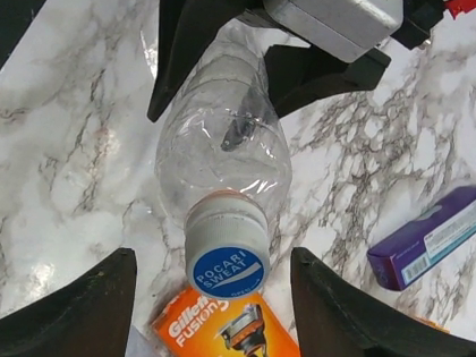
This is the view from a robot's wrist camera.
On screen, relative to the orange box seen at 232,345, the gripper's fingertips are higher.
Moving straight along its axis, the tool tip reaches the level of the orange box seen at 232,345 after 9.5 centimetres.
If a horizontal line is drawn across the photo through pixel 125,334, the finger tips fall above it.
